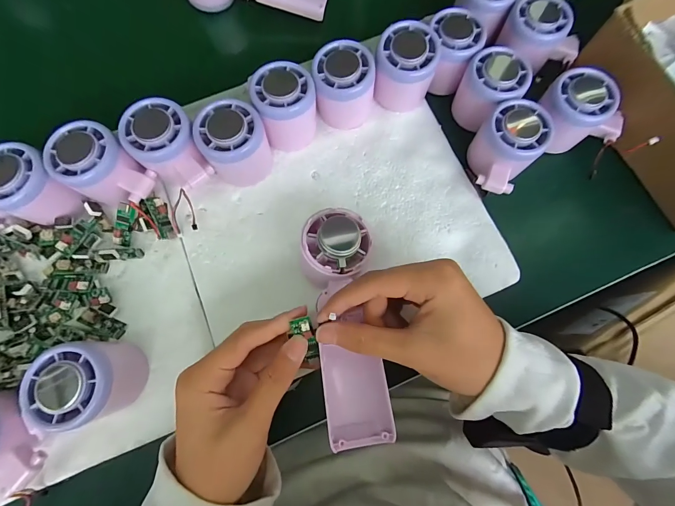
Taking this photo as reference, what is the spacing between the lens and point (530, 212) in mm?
435

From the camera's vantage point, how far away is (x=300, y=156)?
0.32 m

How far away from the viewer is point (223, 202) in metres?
0.31

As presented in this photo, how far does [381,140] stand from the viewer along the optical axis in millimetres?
324

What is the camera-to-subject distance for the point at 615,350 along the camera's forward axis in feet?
0.94

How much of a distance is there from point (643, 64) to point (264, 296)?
377mm

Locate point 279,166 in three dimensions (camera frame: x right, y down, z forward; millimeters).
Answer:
(-56, -83, 315)

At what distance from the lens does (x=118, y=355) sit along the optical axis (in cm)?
25.1

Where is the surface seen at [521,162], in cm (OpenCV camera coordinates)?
(16.1, -7.9, 28.5)

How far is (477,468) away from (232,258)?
346 mm

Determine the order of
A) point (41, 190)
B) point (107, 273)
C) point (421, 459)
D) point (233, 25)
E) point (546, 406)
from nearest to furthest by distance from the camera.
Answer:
point (546, 406) → point (41, 190) → point (107, 273) → point (421, 459) → point (233, 25)

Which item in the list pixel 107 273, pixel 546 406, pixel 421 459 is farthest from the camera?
pixel 421 459

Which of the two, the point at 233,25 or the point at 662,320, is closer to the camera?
the point at 662,320

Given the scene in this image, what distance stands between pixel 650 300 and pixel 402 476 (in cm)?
29.0

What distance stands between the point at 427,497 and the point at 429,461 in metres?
0.04

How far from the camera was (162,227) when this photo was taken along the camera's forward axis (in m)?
0.29

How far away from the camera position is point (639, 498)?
234 mm

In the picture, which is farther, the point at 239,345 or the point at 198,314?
the point at 198,314

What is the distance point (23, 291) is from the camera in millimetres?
270

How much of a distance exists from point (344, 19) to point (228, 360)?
0.51m

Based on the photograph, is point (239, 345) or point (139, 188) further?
point (139, 188)

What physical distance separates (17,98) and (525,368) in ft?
3.19

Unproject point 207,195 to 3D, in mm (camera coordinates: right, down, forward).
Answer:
(-122, -54, 307)
